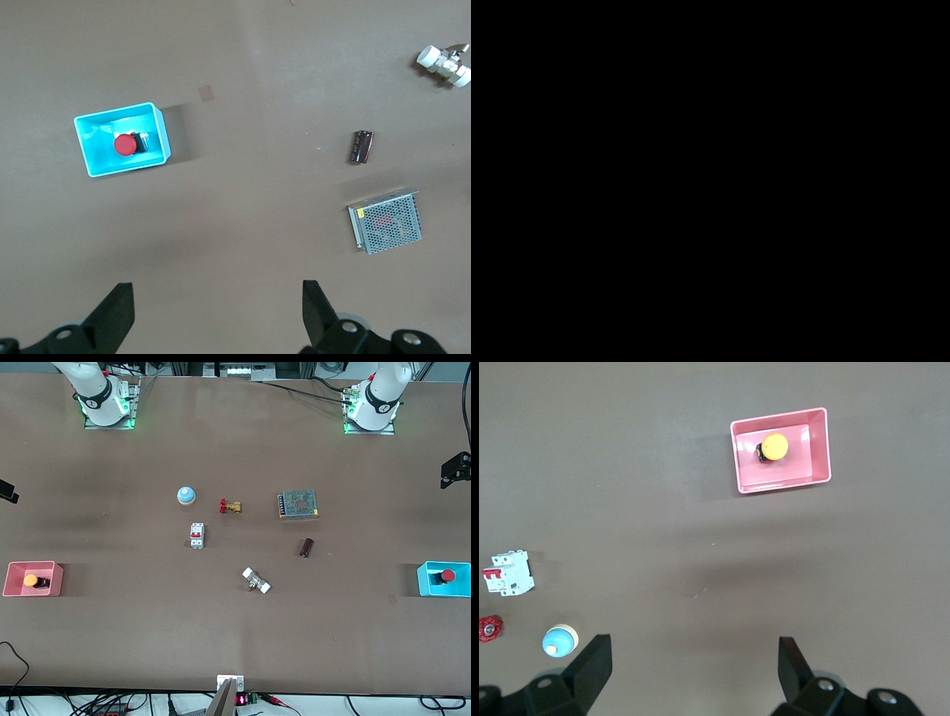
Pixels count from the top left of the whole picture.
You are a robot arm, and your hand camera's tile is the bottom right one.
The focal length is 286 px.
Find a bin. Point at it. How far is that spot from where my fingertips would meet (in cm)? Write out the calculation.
Where the fingertips would meet: pixel (697, 644), depth: about 16.4 cm
Bin: pixel (818, 450), depth: about 46.5 cm
Forward = object depth - fingertip depth = 46.5 - 16.4 = 30.1 cm
Right of the fingertips: about 17.8 cm
Down from the fingertips: about -20.6 cm
Straight-line distance = sqrt(forward^2 + right^2 + down^2) = sqrt(30.1^2 + 17.8^2 + (-20.6)^2) = 40.6 cm
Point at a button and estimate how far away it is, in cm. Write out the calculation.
Position in the image: (776, 446)
Edge pixels: (761, 446), (788, 446)
Size in pixels = 788 - 761 = 27 px
Physical size: about 4.0 cm
Distance = focal length * physical size / size in pixels = 286 * 4.0 / 27 = 42.4 cm
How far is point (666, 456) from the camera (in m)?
0.510
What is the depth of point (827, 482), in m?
0.509
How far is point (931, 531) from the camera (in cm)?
51.9
